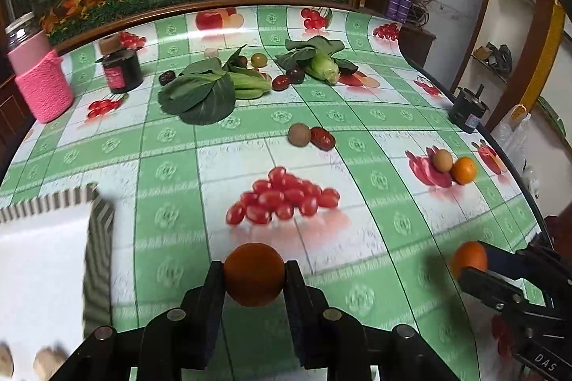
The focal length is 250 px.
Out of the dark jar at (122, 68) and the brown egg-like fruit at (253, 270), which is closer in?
The brown egg-like fruit, it seems.
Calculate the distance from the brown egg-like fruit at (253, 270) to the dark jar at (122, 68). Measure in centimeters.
I'd say 33.2 centimeters.
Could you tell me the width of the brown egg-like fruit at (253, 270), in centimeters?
2.8 centimeters wide.
